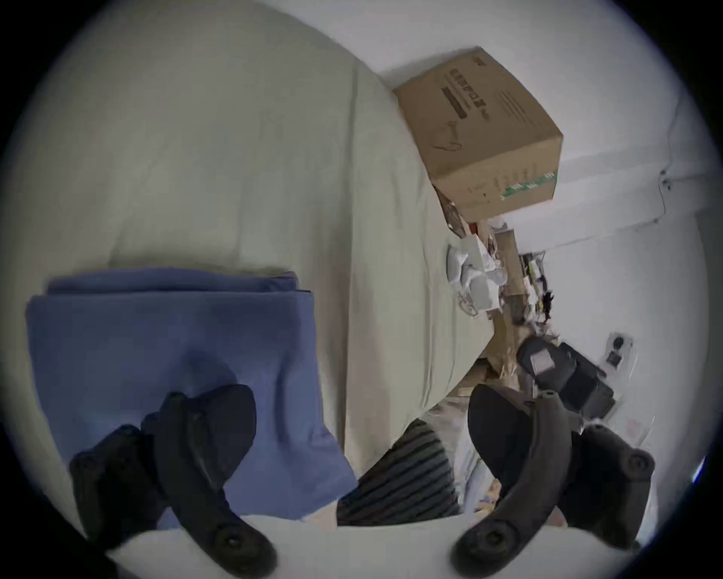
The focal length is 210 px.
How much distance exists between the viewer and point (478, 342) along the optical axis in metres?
0.665

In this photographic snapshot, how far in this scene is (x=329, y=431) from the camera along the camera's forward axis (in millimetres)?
180

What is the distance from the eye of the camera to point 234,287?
12.1 cm

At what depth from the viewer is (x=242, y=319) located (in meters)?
0.107

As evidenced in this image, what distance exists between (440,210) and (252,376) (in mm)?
667

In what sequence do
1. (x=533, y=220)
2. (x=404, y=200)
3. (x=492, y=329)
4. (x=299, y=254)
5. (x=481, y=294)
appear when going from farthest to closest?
(x=533, y=220), (x=492, y=329), (x=481, y=294), (x=404, y=200), (x=299, y=254)

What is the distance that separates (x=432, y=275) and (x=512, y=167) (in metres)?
0.533

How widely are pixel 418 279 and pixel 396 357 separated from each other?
15.6cm

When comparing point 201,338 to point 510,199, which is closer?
point 201,338

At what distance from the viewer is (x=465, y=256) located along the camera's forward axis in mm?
570

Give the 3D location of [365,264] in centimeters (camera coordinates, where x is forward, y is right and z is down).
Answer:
(26.7, 0.5, -3.2)

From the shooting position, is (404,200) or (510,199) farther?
(510,199)

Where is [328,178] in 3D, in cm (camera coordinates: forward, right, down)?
(24.8, -4.2, -14.3)

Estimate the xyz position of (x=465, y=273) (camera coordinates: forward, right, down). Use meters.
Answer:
(0.647, 0.340, -0.057)

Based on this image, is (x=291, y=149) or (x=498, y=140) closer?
(x=291, y=149)

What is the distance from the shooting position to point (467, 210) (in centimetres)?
84.9

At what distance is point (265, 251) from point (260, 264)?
13 mm

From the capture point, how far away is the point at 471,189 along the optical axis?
677 mm

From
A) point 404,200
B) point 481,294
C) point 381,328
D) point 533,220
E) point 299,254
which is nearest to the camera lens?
point 299,254

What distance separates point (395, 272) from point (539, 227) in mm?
2739

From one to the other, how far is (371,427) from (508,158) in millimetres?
783

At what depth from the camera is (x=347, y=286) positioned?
0.237 meters

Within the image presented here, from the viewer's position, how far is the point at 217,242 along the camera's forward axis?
0.456 ft
